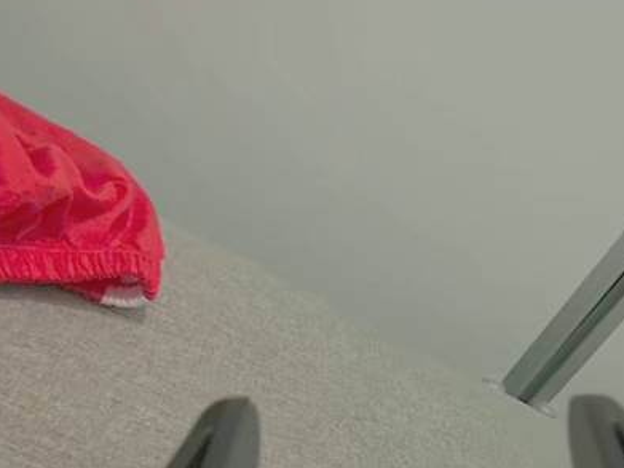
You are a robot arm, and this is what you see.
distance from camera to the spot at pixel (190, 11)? 69.1 centimetres.
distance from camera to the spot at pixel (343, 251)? 75.7 centimetres.
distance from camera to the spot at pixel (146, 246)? 34.7 centimetres.
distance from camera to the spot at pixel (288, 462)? 30.3 centimetres.
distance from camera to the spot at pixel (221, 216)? 75.1 centimetres.
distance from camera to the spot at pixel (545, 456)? 42.6 centimetres.
